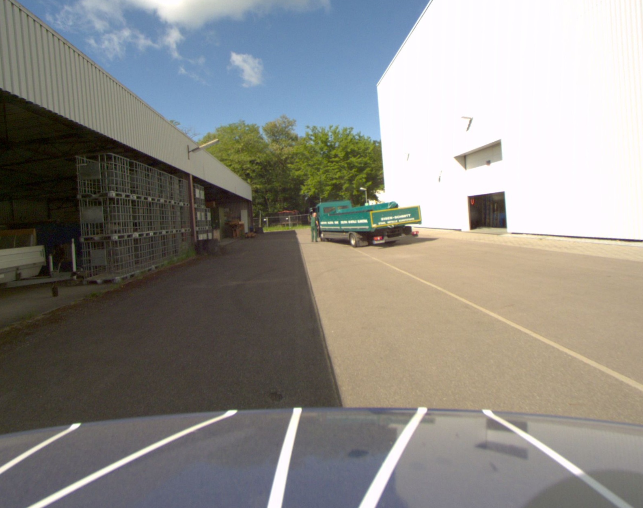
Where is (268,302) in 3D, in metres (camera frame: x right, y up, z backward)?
(-1.12, -0.98, -7.64)

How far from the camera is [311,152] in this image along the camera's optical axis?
5705 cm

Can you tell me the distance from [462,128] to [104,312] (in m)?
19.5

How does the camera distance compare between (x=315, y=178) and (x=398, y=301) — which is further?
(x=315, y=178)

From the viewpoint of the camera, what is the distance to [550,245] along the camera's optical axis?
13410mm

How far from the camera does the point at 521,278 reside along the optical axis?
28.6ft

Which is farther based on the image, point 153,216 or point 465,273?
point 153,216

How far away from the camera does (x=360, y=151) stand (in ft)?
175

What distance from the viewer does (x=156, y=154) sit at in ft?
40.6

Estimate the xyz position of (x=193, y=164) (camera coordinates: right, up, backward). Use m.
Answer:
(-6.25, 4.31, -17.19)

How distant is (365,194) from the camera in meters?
52.7

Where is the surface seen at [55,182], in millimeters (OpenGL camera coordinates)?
(-15333, 4116, -19999)

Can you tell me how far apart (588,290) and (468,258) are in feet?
17.1

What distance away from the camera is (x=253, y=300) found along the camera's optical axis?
7.89m

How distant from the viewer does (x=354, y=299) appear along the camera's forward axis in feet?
25.0

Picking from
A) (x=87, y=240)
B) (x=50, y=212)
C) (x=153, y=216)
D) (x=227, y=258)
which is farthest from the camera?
(x=50, y=212)

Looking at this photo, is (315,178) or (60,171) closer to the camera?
(60,171)

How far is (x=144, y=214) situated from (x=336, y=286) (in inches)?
267

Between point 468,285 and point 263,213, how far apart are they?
4798 centimetres

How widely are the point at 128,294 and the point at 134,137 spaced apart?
4985 millimetres

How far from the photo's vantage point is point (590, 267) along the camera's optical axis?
30.4 feet

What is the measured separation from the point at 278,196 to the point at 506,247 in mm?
56211

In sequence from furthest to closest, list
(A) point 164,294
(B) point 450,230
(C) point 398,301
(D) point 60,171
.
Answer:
(B) point 450,230 > (D) point 60,171 > (A) point 164,294 > (C) point 398,301
